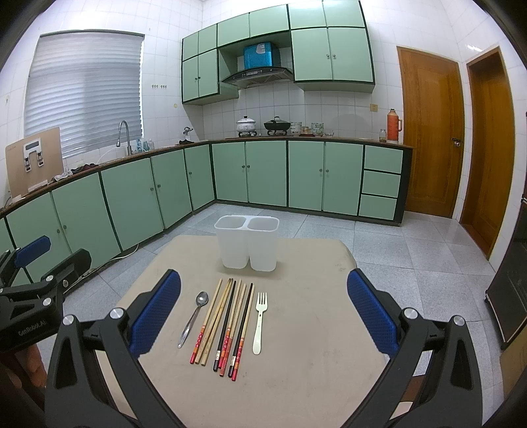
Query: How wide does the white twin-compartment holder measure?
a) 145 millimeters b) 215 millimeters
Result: a
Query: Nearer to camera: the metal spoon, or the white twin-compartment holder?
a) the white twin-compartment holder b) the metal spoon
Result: b
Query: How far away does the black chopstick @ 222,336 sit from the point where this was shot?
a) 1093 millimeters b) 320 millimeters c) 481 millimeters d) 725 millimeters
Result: b
